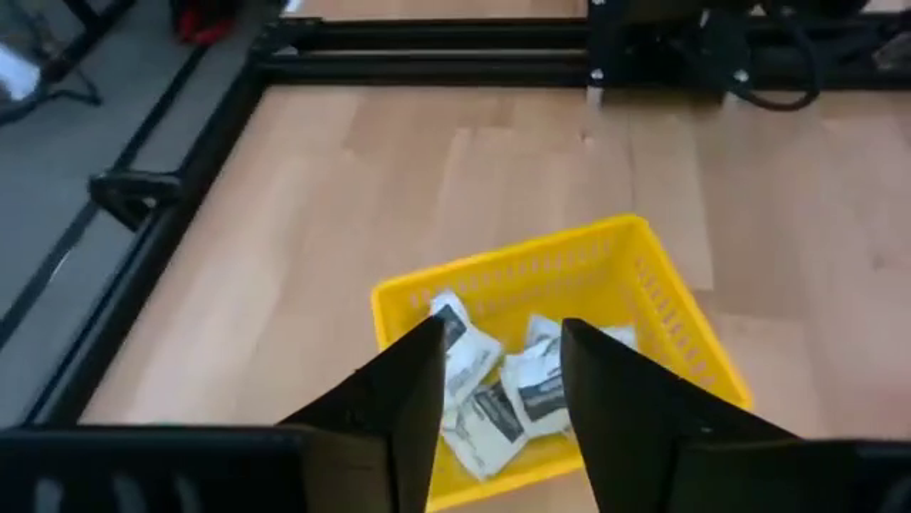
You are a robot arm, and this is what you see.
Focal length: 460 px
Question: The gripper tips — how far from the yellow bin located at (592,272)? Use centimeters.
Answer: 17.7 cm.

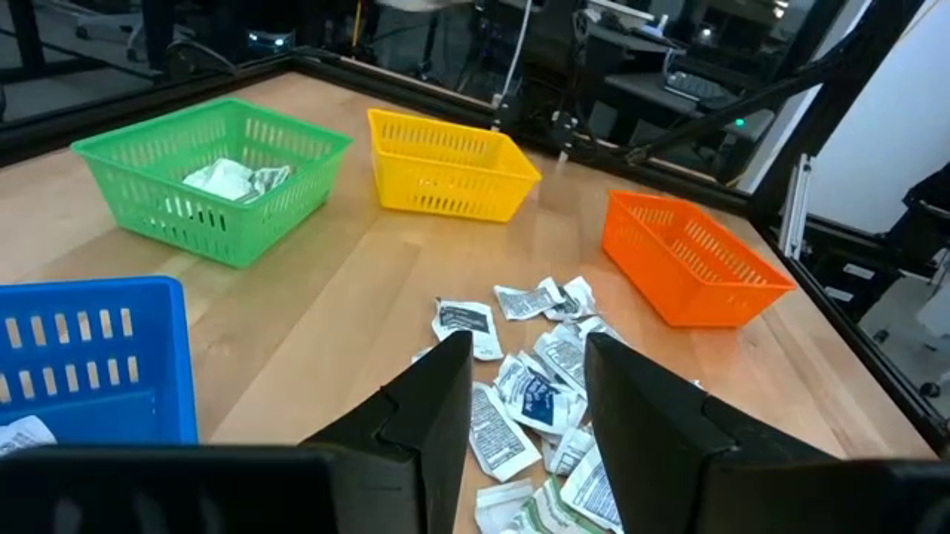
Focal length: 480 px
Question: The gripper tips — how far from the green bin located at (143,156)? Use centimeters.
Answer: 32.8 cm.

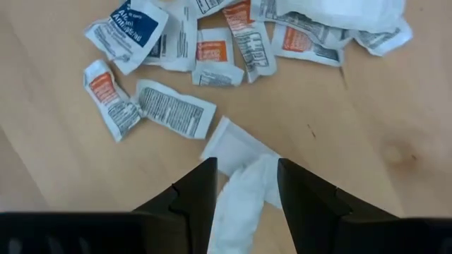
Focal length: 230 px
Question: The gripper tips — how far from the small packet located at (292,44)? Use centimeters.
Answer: 9.4 cm.

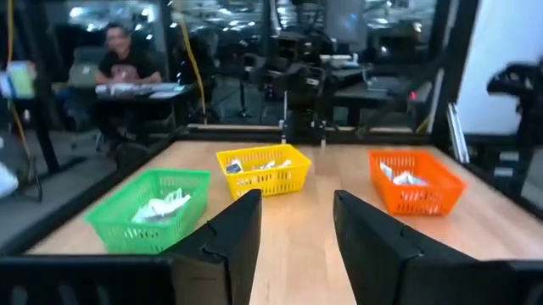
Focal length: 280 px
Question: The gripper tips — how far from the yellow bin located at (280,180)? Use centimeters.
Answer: 36.8 cm.

